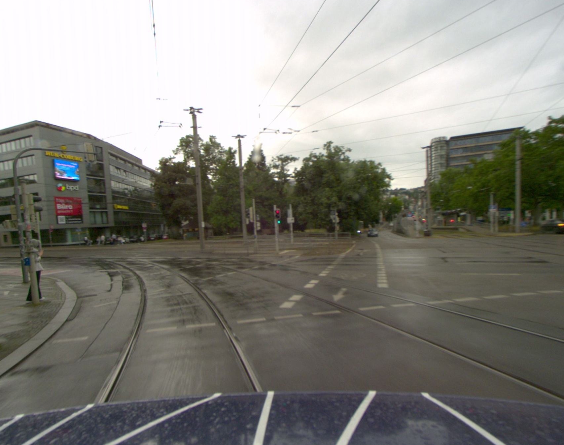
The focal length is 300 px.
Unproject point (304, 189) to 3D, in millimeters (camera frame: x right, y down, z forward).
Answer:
(3578, -5328, 49882)

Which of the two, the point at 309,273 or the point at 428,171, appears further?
the point at 428,171

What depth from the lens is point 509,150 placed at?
50585 millimetres

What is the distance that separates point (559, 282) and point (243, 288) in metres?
8.93

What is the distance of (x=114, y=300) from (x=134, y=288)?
6.38ft

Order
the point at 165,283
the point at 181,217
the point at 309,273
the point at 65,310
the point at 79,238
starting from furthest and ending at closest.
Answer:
the point at 79,238, the point at 181,217, the point at 309,273, the point at 165,283, the point at 65,310

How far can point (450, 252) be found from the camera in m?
17.5

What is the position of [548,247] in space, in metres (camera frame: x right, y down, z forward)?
(16.65, 1.61, 19.44)

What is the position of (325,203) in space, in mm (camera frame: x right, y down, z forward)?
(5976, -2588, 42602)

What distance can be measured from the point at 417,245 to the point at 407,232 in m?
23.8

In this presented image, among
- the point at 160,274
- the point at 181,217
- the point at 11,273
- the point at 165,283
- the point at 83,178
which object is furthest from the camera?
the point at 83,178

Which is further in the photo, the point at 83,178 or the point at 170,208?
the point at 83,178

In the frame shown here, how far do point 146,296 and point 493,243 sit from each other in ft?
83.5

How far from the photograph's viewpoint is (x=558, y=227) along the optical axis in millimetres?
31673

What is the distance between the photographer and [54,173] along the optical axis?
4785 cm

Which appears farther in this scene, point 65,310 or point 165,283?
point 165,283

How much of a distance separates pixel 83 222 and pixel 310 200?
4084 centimetres

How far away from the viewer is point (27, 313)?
7001 mm

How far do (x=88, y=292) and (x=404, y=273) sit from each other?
11192mm

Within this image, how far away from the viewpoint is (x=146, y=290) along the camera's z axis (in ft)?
31.9

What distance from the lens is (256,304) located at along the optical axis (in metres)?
7.00

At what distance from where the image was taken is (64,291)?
1034 cm

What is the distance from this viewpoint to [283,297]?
778 cm
